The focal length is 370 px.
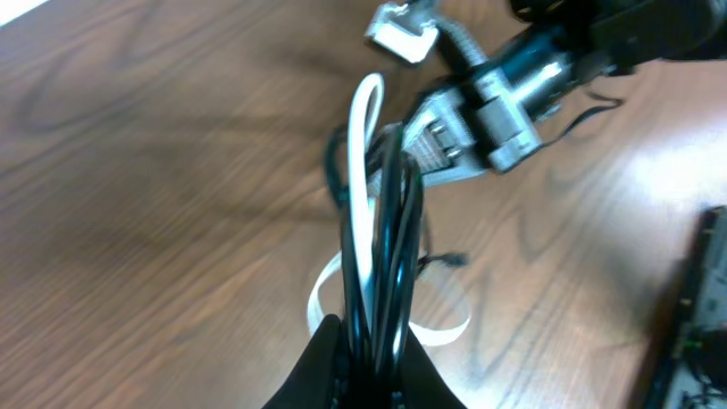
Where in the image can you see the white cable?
[360,173]

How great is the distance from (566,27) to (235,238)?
30.9 cm

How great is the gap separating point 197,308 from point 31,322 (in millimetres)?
123

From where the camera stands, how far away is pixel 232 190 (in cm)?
35.8

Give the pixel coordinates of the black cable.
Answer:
[401, 227]

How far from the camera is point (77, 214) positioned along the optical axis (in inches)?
12.66

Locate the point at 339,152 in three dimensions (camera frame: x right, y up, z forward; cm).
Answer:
(-2.9, 5.6, 39.5)

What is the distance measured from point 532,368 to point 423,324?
0.120 meters

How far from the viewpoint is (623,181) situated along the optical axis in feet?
1.532

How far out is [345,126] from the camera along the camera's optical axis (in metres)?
0.408

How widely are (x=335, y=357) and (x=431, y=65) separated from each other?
0.450 meters

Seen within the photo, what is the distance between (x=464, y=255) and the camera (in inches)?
15.28

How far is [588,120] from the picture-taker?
1.601ft

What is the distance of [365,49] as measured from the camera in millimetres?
448

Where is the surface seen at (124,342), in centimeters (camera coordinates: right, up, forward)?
(-19.8, -11.2, 29.9)

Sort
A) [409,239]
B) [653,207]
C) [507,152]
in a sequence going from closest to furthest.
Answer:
[409,239] → [507,152] → [653,207]

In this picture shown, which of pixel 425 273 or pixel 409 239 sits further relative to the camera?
pixel 425 273

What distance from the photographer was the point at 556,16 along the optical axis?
241mm

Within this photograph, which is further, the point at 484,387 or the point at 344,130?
the point at 344,130
